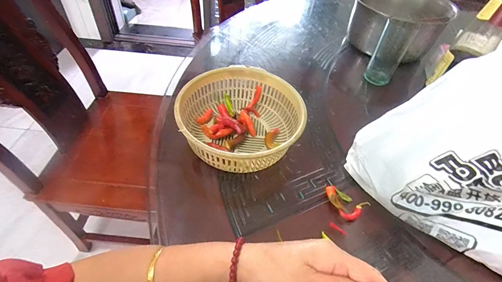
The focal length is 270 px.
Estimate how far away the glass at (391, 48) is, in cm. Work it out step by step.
Endpoints: (405, 21), (373, 85)
Actual span ≈ 15.1 cm
Span in pixels = √((405 − 373)² + (85 − 21)²) = 72 px
Depth = focal length × actual span / span in pixels = 270 × 15.1 / 72 = 56.6 cm
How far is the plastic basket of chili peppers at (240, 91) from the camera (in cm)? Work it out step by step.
Endpoints: (174, 116), (307, 116)
Actual span ≈ 21.6 cm
Span in pixels = 307 − 174 = 133 px
Depth = focal length × actual span / span in pixels = 270 × 21.6 / 133 = 43.8 cm
